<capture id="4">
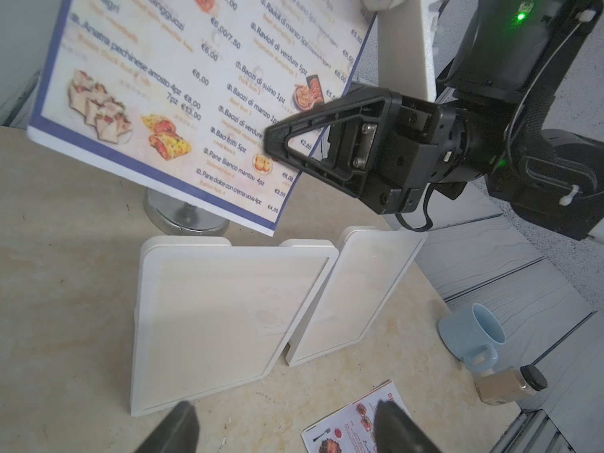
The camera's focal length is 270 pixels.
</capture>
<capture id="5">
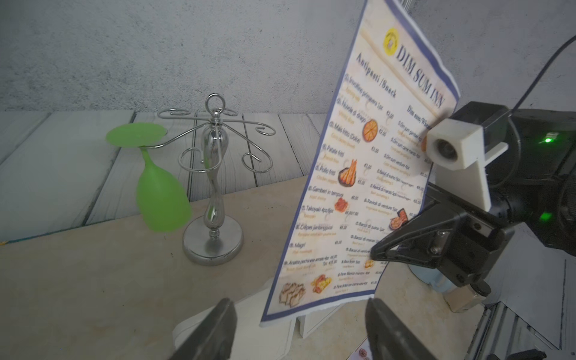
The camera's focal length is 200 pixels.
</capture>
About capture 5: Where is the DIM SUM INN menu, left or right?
right

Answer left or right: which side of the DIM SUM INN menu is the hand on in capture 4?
right

